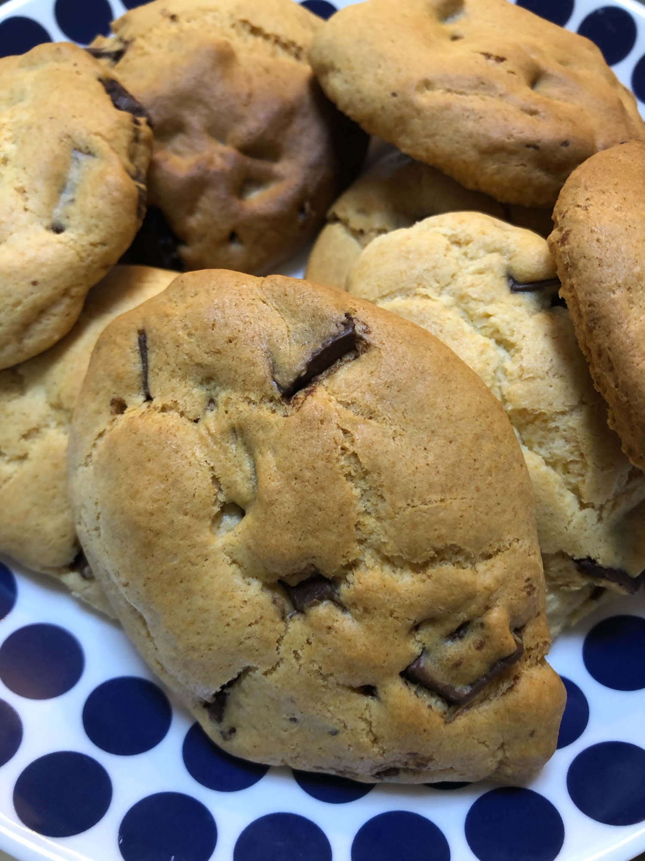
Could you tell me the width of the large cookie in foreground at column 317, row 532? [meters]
0.066 m
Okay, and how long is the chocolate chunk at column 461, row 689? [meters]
0.018 m
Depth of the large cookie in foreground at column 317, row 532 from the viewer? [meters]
0.155 m
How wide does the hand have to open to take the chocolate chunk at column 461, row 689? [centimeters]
1.0 cm
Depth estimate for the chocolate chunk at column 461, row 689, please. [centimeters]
15.7 cm
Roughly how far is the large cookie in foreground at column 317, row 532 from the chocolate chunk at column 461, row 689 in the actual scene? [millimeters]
33 mm
